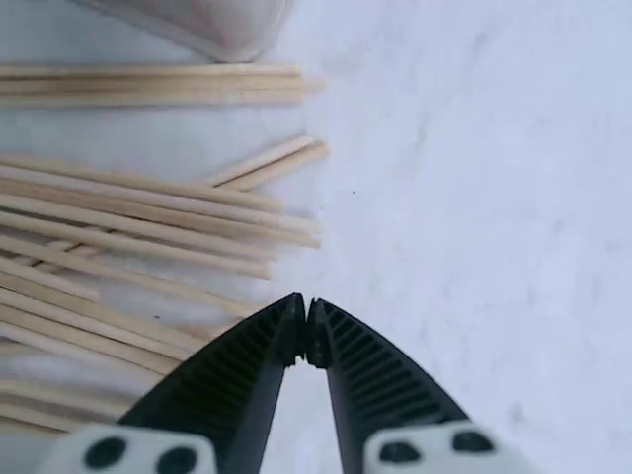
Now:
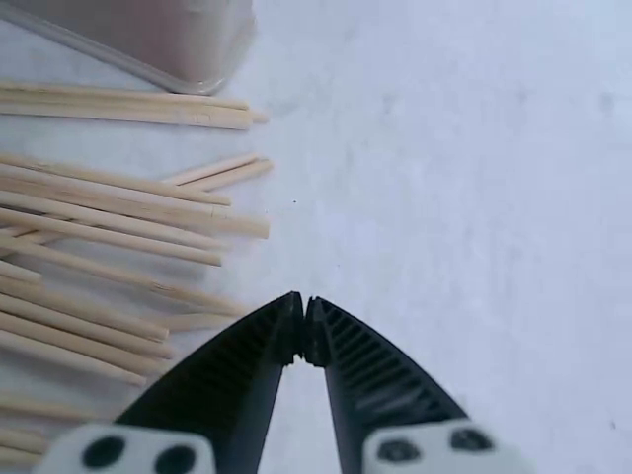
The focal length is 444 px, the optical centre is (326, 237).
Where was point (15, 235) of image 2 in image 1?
[65, 249]
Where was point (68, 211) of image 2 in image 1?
[110, 222]
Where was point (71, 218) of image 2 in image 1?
[114, 229]
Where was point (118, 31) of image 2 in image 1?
out of view
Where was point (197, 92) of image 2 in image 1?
[241, 59]
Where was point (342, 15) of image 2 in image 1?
out of view
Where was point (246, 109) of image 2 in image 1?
[297, 75]
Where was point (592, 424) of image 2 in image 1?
out of view
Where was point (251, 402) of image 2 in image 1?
on the gripper
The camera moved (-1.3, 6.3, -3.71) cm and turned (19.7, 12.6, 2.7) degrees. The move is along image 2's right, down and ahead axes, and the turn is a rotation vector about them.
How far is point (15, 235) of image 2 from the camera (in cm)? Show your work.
In image 1: (65, 249)
Lens distortion: small
Without the rotation = (65, 249) rotated by (-19.7, -12.6, -2.7) degrees = (-117, 448)
Shift in y = 448 - 235 = 213 px
Pixels from centre = 448 - 237 = 211 px
Depth = (focal length * move down - pixels from centre * move ahead) / shift = (444 * 6.3 - 211 * (-3.71)) / 213 = (2797.2 - (-782.81)) / 213 = 3580.01 / 213 = 16.8 cm
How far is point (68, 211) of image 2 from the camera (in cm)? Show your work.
In image 1: (110, 222)
Lens distortion: small
Without the rotation = (110, 222) rotated by (-19.7, -12.6, -2.7) degrees = (-43, 406)
Shift in y = 406 - 211 = 195 px
Pixels from centre = 406 - 237 = 169 px
Depth = (focal length * move down - pixels from centre * move ahead) / shift = (444 * 6.3 - 169 * (-3.71)) / 195 = (2797.2 - (-626.99)) / 195 = 3424.19 / 195 = 17.6 cm
